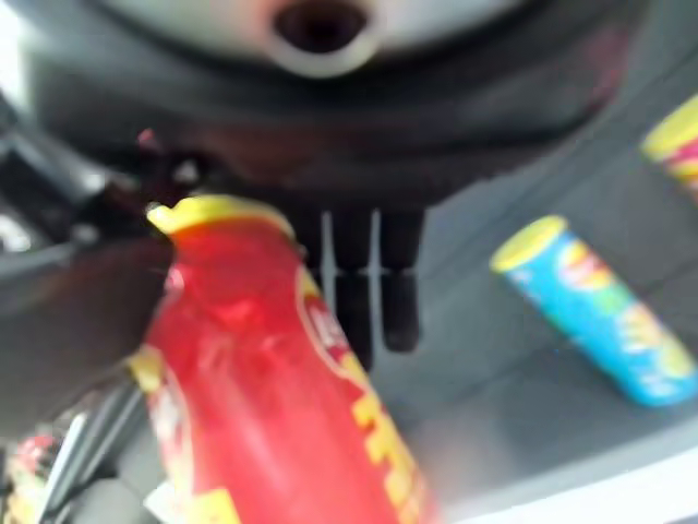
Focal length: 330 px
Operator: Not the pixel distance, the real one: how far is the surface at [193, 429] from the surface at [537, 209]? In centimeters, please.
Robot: Around 47.3 centimeters
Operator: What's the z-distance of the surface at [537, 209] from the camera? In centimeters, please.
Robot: Around 43.2 centimeters
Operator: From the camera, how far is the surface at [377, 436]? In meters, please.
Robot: Around 0.081 meters
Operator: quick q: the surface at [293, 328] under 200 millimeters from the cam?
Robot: Yep
